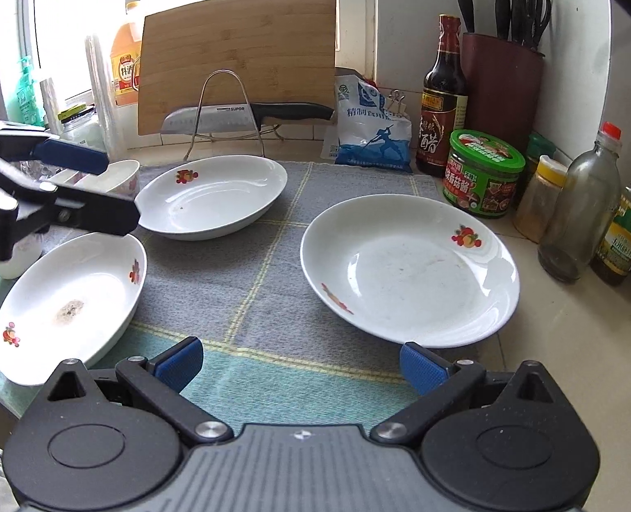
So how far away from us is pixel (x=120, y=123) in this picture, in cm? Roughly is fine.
approx. 51 cm
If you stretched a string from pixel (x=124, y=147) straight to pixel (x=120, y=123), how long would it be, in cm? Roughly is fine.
approx. 6 cm
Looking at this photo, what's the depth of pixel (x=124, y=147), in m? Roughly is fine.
approx. 0.54 m
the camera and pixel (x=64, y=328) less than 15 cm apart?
no
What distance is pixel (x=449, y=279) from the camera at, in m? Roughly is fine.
approx. 0.24 m
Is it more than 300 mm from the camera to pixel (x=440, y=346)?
no
